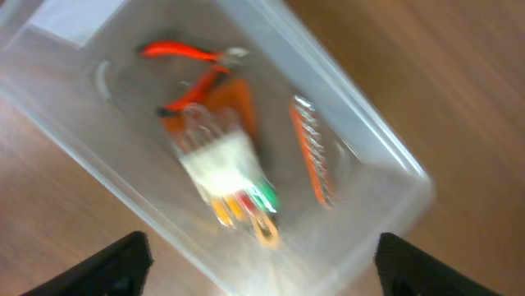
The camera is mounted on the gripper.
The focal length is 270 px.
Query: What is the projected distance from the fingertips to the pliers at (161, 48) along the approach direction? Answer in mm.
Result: Estimated 218 millimetres.
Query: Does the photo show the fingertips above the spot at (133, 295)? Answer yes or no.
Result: Yes.
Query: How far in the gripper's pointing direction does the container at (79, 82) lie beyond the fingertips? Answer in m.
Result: It's 0.213 metres.
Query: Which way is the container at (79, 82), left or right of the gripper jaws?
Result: Left.
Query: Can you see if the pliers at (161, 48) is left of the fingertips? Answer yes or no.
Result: Yes.
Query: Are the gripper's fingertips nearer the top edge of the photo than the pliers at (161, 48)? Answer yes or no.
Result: No.
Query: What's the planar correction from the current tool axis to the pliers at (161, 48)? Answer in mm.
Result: It's 103 millimetres left and 50 millimetres up in the gripper's frame.
